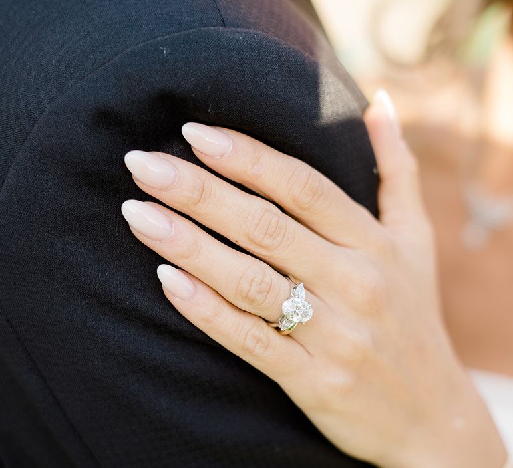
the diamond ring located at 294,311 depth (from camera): 29.2 centimetres.
